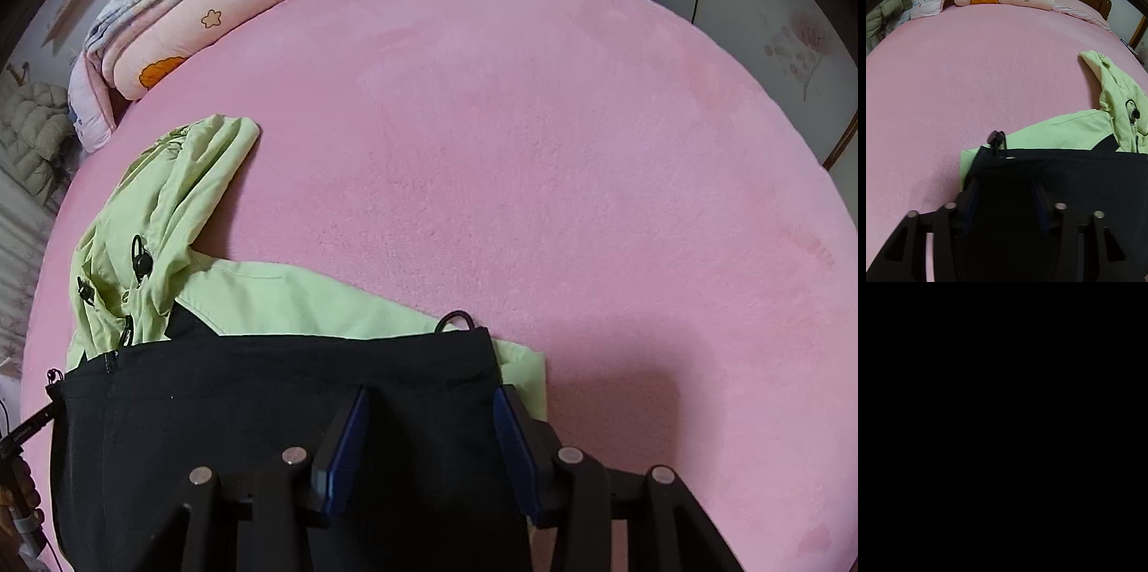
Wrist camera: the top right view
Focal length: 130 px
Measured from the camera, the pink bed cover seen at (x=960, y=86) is 15.4 centimeters away.
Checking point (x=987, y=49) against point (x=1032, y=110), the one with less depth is point (x=1032, y=110).
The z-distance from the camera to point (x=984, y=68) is 17.3 centimeters.
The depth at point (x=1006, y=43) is 21.4 centimeters.
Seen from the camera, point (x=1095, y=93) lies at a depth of 17.6 centimeters.
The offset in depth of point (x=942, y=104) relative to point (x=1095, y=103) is -2.3 centimeters.
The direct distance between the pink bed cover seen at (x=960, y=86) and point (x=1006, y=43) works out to 14.9 centimeters.
